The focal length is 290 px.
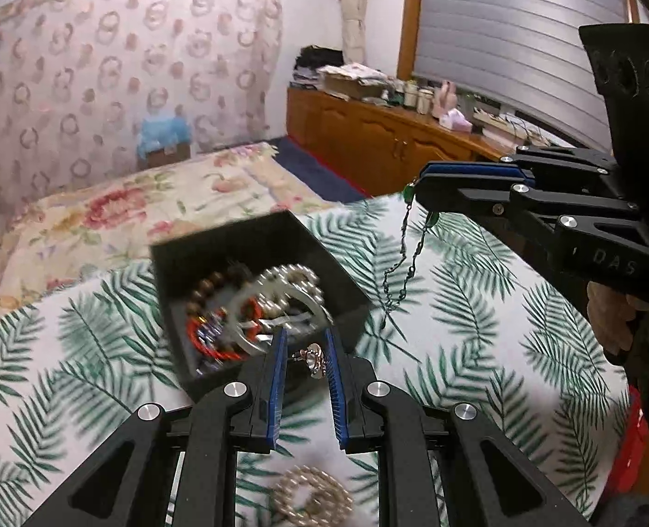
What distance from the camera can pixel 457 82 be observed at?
4.443 ft

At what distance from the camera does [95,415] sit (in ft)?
0.441

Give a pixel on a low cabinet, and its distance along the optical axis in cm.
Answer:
(376,135), 146.3 cm

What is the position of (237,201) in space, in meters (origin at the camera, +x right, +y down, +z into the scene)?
(-0.291, -0.208, 0.911)

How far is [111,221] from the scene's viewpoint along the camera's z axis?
2.520 ft

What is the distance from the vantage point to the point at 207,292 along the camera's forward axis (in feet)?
0.751

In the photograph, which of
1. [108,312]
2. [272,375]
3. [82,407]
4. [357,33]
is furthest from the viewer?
[357,33]

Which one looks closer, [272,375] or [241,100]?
[272,375]

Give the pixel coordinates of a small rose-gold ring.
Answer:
[313, 359]

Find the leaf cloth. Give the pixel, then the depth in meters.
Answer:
(469, 365), 0.212 meters

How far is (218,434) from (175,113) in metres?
2.058

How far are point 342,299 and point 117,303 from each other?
20.6cm

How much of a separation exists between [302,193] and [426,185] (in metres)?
0.911

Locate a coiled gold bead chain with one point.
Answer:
(311, 500)

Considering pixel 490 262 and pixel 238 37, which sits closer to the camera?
pixel 490 262

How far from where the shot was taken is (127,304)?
0.708ft

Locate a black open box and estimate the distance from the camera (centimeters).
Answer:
(325, 268), 22.2 centimeters

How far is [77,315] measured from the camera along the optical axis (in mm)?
192

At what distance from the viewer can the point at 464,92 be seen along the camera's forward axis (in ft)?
4.440

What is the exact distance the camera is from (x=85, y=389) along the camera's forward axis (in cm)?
14.6

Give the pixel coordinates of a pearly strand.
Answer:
[293,281]

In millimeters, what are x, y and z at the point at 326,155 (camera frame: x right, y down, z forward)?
(19, -745, 1870)

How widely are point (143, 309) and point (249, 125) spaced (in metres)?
2.017
